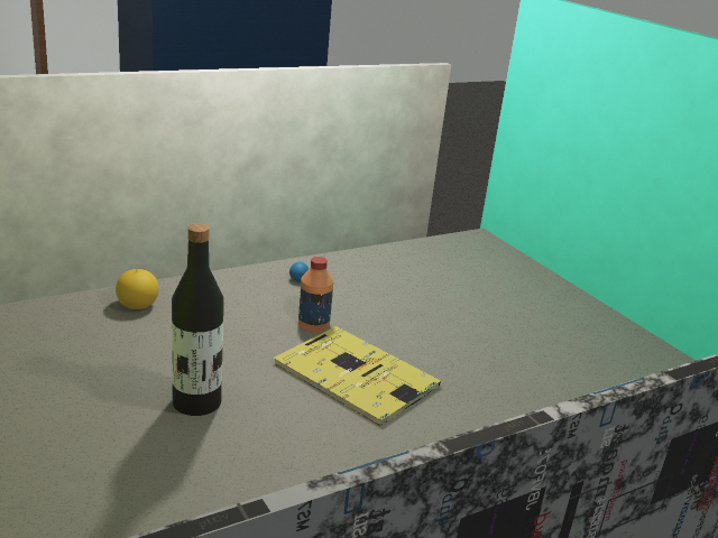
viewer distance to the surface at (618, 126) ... 1.62 m
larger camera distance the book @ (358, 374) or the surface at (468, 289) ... the surface at (468, 289)
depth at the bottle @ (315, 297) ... 1.46 m
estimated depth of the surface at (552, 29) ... 1.73 m
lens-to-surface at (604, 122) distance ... 1.65 m
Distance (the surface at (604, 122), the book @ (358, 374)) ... 0.75 m
